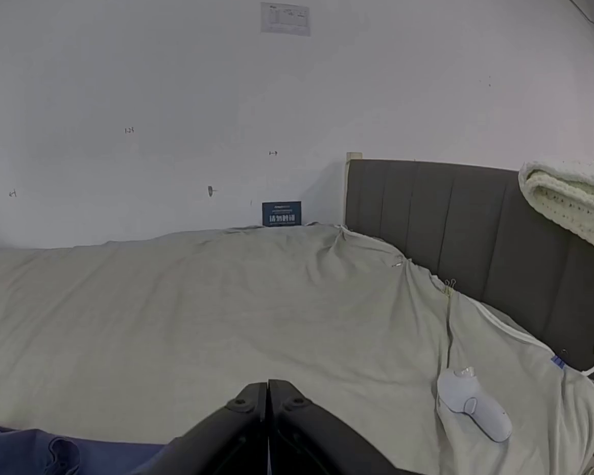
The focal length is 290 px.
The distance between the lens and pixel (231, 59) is 107.0 cm.
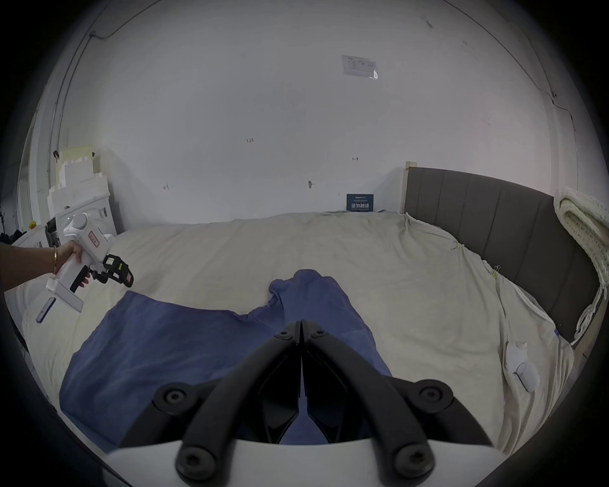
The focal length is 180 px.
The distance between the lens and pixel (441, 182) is 62.6 cm.
